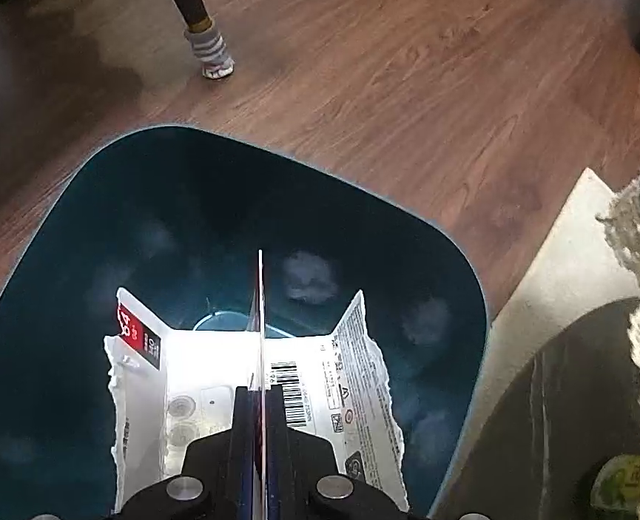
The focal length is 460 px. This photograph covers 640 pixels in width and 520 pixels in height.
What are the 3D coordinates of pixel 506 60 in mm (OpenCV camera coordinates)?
(325, -337, 675)

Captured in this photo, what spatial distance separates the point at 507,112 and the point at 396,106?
180 millimetres

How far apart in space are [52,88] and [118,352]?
0.660 m

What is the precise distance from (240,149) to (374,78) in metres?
0.465

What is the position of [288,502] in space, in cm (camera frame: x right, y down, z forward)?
(-0.5, 4.5, 7.6)

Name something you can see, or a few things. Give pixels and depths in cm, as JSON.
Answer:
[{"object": "torn white wrapper", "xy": [348, 381], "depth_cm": 14.4}]

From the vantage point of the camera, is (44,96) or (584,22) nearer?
(44,96)

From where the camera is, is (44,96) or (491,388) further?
(44,96)

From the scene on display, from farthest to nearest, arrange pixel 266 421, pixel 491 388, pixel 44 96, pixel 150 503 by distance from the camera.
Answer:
pixel 44 96 → pixel 491 388 → pixel 266 421 → pixel 150 503

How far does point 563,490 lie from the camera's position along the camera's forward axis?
12.14 inches

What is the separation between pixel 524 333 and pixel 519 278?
6.9cm

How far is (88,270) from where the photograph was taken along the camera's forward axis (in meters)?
0.247

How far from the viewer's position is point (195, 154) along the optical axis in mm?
238

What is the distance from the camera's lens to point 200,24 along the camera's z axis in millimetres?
518

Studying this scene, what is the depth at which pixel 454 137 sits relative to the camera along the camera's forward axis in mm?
595

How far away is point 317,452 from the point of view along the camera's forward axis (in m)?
0.094

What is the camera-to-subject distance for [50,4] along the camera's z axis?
2.191 ft

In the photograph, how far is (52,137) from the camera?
548 millimetres
